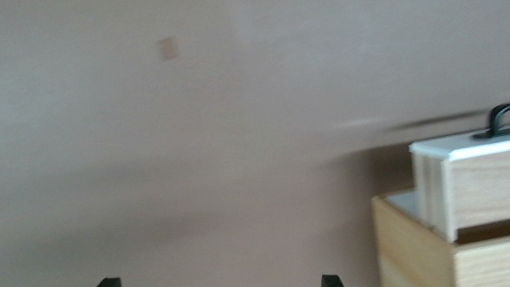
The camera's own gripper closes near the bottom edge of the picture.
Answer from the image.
How far is the drawer located at (476, 181) from the end effector fingertips?
A: 82.3 centimeters
B: 177.1 centimeters
C: 17.8 centimeters
D: 38.3 centimeters
D

How far is the handle located at (497, 119) from the end effector fingertips?
A: 38.2 centimeters
B: 67.7 centimeters
C: 119.8 centimeters
A

